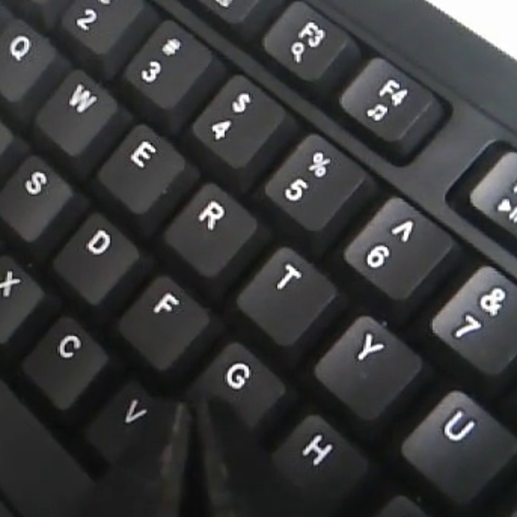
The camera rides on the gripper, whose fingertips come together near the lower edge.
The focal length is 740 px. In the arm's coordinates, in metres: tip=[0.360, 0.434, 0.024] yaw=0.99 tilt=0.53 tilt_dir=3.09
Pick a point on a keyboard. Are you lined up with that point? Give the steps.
Keyboard: at (82, 187)
Going straight down, the gripper lands at: (214, 478)
Error right in the image ≈ -0.030 m
Error up in the image ≈ 0.056 m
Image right, in the arm's axes = (cos(yaw), sin(yaw)) = (cos(0.99), sin(0.99)) = (0.549, 0.836)
Image up, in the arm's axes = (-sin(yaw), cos(yaw)) = (-0.836, 0.549)
Move = error right × image right + error up × image up = -0.030 × (0.549, 0.836) + 0.056 × (-0.836, 0.549) = (-0.063, 0.006) m
New position = tip + move = (0.360, 0.434) + (-0.063, 0.006) = (0.297, 0.440) m
Distance to move = √((-0.063)² + 0.006²) = 0.063 m
Lined up (within 0.02 m)? 0.063 ≥ 0.02, so no
